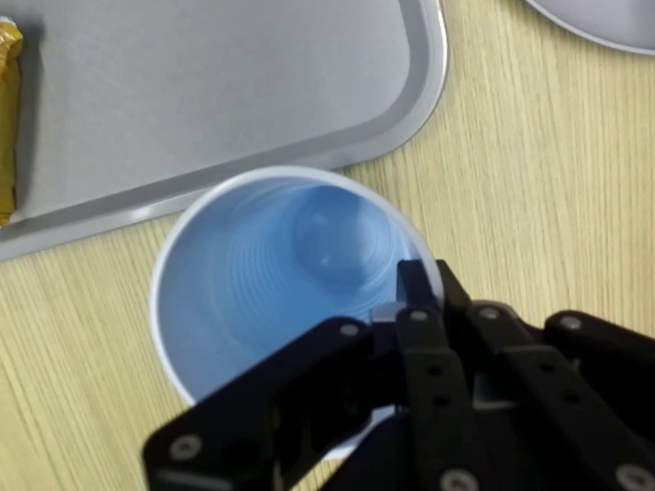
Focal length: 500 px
I need the actual distance from the point at [643, 318] to the point at [300, 205], not the on-screen one.
The distance of the point at [643, 318] from the point at [300, 205] is about 9.7 in.
I need the actual distance from the point at [248, 224] to the point at [40, 80], not the on-screen one.
The distance of the point at [248, 224] from the point at [40, 80] is about 7.3 in.
I need the actual distance from the point at [427, 468] to the point at [181, 250], not the on-screen one.
The distance of the point at [427, 468] from the point at [181, 250] is about 4.9 in.
What's the distance from my viewpoint to the point at [181, 250]?
Seen from the camera, the point at [181, 250] lies at a depth of 6.8 in.
Guess how far the point at [643, 318] is from the lens.
Relative to the camera, the point at [643, 318] sits at a depth of 12.9 in.
camera to the point at [427, 468] distance pls
Along the camera's viewing axis, the point at [427, 468] is 2.8 in out.
What's the z-distance of the point at [40, 80] from the camera?
Along the camera's viewing axis, the point at [40, 80] is 11.8 in out.
Between the point at [97, 97] and the point at [300, 205], what's closest to the camera?
Looking at the point at [97, 97] and the point at [300, 205], the camera sits closer to the point at [300, 205].
